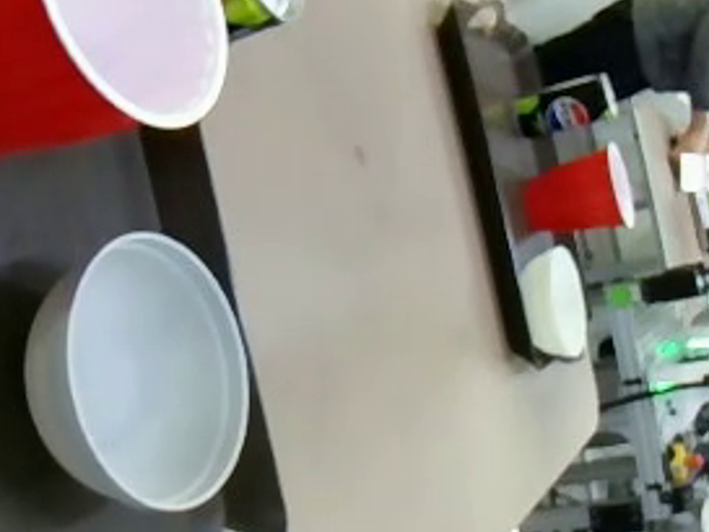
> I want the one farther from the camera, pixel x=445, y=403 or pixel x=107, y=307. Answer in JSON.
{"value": "pixel x=445, y=403"}
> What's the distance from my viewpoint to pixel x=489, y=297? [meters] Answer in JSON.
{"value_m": 0.911}
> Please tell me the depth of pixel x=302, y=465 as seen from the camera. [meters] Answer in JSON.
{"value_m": 0.546}
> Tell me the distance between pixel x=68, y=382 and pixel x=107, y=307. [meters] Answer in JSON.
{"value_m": 0.083}
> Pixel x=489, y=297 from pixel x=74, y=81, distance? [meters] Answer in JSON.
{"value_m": 0.675}
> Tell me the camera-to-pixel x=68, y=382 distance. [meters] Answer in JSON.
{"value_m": 0.315}
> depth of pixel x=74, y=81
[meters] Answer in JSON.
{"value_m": 0.278}
